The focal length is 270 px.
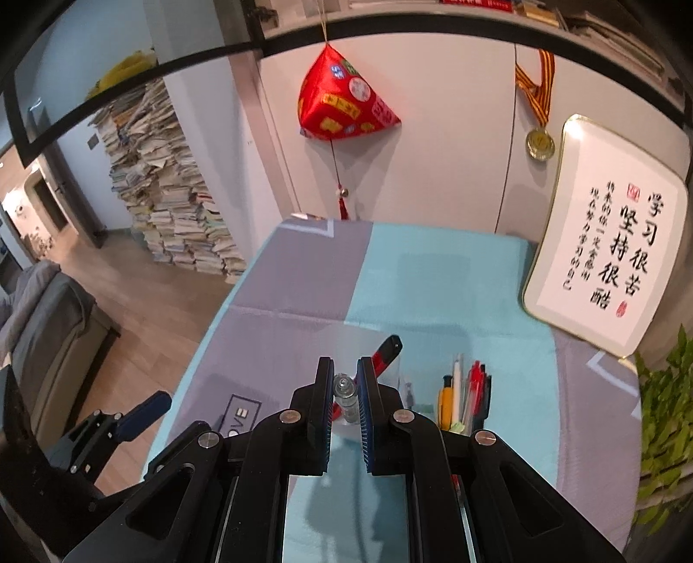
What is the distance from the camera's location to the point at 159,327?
3.543 ft

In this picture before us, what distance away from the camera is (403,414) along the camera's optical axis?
0.080 metres

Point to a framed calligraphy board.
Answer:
(607, 256)

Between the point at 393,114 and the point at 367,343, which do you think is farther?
the point at 393,114

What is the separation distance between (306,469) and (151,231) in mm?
1578

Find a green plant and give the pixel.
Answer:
[663, 433]

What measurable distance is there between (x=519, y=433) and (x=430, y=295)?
19.2 cm

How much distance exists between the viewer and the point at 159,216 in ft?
3.406

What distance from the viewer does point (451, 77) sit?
13.18 inches

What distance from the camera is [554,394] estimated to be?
0.667 ft

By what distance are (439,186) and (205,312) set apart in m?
1.044

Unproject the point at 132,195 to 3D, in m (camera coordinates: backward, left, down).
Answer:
(-0.972, 1.085, -0.511)

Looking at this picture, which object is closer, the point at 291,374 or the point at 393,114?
the point at 291,374

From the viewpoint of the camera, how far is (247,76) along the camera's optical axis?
410 millimetres

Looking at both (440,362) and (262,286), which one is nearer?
(440,362)

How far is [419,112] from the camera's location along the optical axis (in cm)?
41.7

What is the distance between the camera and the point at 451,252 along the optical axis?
35.1 centimetres

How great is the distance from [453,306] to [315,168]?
486 mm

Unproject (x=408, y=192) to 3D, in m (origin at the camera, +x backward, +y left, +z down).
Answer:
(-0.576, -0.149, -0.239)
